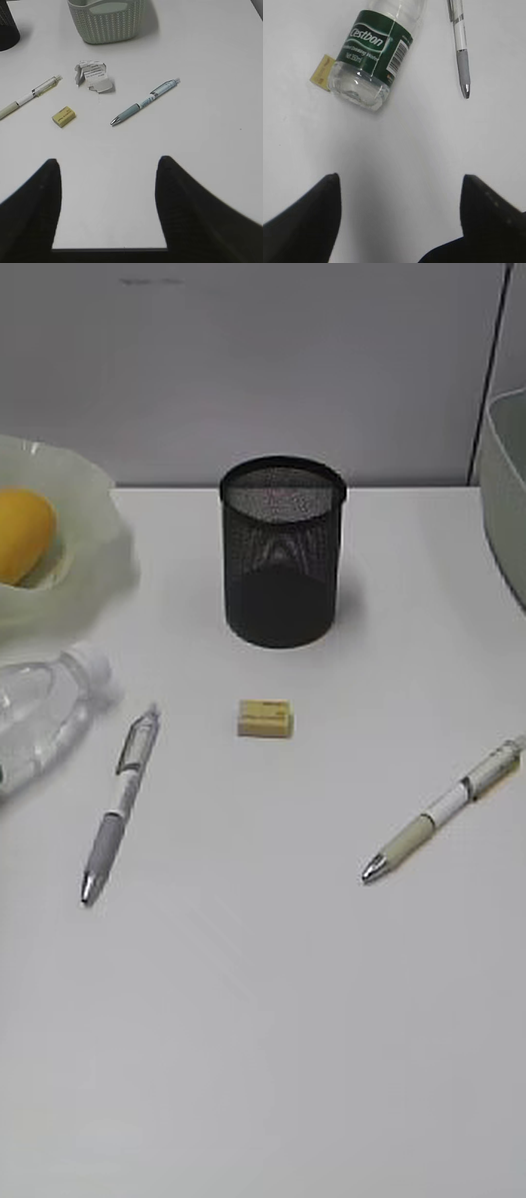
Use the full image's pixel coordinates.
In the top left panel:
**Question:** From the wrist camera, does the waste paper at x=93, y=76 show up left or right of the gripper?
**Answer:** left

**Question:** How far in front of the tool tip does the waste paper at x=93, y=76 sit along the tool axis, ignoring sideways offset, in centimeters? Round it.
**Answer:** 34 centimeters

